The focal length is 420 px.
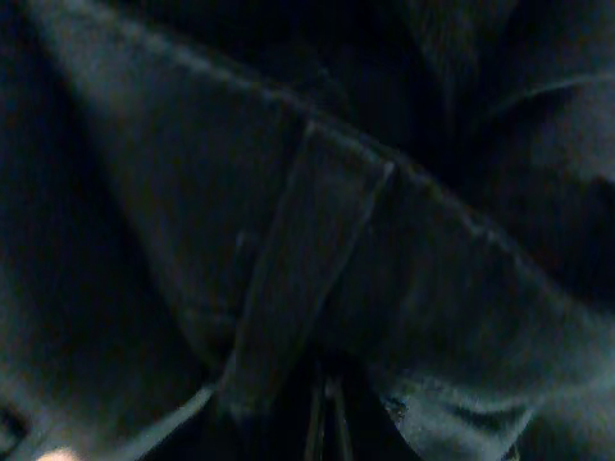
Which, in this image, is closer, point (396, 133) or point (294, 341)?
point (294, 341)

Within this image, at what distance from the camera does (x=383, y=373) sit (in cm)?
9.2

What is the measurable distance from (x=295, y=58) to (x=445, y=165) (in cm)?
4.8

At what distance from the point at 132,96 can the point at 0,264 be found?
0.048m

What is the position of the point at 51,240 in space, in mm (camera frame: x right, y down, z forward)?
(-58, 2, 96)

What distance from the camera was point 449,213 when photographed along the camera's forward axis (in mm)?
85

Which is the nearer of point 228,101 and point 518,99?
point 228,101

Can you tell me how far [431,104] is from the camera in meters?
0.108

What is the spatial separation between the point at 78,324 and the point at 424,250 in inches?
3.16

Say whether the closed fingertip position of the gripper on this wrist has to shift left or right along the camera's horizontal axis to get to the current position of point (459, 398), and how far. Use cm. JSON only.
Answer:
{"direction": "right", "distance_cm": 3.4}

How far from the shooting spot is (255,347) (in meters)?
0.089

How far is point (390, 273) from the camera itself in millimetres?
87

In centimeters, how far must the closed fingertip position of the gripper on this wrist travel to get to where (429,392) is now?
2.7

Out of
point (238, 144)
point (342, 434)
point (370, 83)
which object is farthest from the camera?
point (370, 83)

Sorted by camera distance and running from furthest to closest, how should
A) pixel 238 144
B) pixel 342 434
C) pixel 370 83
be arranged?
1. pixel 370 83
2. pixel 238 144
3. pixel 342 434

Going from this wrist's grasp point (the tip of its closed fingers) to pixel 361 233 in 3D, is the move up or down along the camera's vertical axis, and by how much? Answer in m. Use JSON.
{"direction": "up", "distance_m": 0.033}

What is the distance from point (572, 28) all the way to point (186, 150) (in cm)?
10.2

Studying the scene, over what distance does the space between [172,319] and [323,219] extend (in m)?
0.045

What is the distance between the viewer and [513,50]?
0.359ft

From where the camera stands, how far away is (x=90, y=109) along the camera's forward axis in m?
0.092

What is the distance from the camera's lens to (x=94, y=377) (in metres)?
0.099

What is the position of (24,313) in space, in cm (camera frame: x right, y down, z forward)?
(-6.3, 1.9, 9.5)

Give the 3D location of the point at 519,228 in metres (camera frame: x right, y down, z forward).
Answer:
(0.053, 0.000, 0.101)

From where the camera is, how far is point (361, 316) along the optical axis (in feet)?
0.289

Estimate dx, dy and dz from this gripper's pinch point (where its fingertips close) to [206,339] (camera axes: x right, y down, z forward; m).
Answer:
(-0.025, -0.009, 0.000)

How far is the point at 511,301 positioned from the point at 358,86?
6.3 centimetres

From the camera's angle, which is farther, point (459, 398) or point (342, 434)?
point (459, 398)
